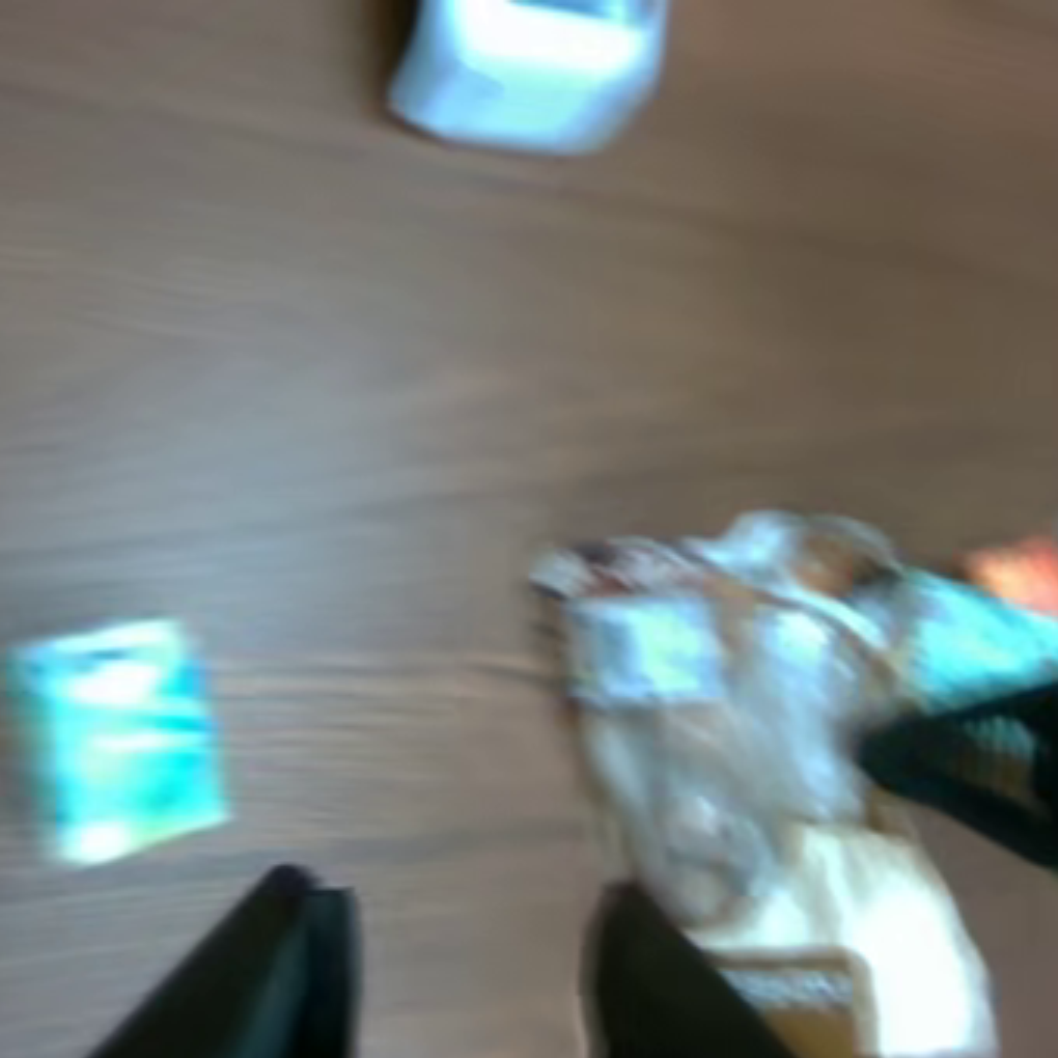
A grasp on the teal packet requires a jaw opening of about 6 centimetres.
In reality, the white barcode label is 4 centimetres wide.
Of the teal packet and the white barcode label, the one nearer the lens is the teal packet.
Taking its longest dimension, the white barcode label measures about 7 centimetres.
Straight-line distance, the teal packet located at (x=119, y=732) to the white barcode label located at (x=645, y=636): 22 centimetres.
